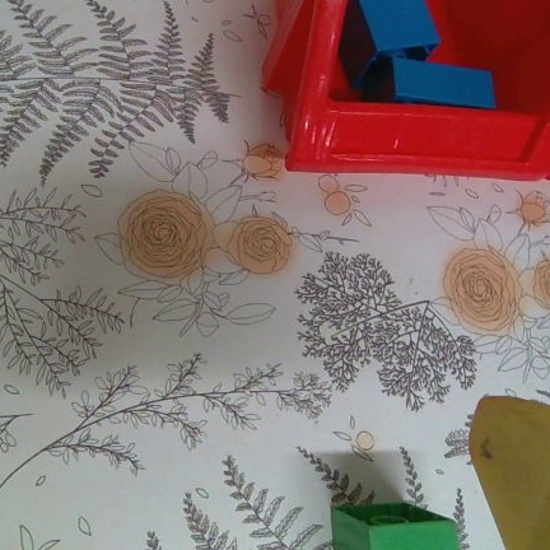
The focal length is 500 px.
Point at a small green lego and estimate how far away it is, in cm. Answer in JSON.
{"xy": [385, 525], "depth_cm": 16.2}
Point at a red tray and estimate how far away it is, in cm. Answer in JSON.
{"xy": [523, 8], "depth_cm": 21.9}
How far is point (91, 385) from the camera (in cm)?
18.8
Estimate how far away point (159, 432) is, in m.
0.187
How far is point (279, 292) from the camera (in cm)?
21.1
